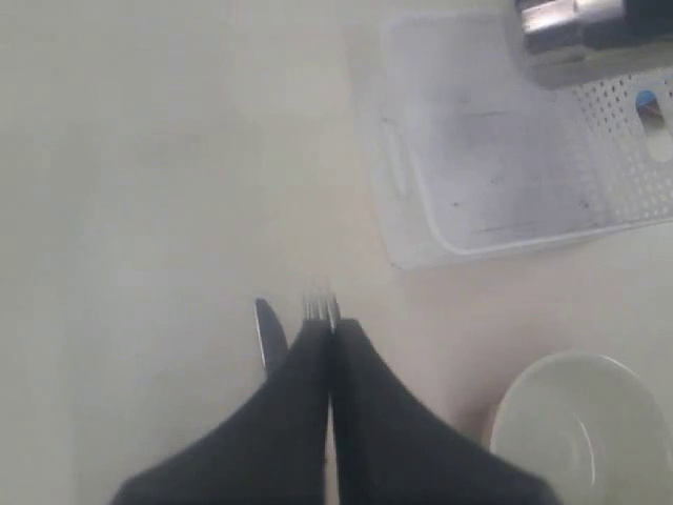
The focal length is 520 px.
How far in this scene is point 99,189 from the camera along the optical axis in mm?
324

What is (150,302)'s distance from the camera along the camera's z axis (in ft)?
1.024

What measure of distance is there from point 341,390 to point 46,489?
10.40 inches

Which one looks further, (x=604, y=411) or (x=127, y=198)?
(x=604, y=411)

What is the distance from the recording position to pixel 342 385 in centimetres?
8.5

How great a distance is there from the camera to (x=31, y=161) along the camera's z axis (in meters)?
0.318

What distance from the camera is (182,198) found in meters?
0.336

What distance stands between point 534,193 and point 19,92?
37.1 cm

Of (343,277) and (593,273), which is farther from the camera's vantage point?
(593,273)

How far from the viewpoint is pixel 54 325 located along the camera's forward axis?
0.295m

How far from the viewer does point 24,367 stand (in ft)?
0.936

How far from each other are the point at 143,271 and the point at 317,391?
260 mm

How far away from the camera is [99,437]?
0.285 m

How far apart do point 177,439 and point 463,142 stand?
0.949 feet

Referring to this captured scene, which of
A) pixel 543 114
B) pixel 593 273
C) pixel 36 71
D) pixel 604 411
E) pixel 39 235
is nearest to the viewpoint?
pixel 39 235

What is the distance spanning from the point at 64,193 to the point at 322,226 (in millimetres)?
161

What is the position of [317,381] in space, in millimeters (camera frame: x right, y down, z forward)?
(-3, 25, 85)

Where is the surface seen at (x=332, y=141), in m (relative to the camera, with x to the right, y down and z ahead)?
(-0.002, -0.064, 0.378)

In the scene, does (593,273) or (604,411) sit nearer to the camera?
(604,411)

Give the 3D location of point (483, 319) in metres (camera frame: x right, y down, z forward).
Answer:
(0.105, 0.063, 0.368)

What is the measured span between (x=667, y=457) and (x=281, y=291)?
0.958 feet

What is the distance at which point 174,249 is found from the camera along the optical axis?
0.325 meters

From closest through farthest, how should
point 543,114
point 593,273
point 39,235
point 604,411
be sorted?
point 39,235, point 604,411, point 593,273, point 543,114
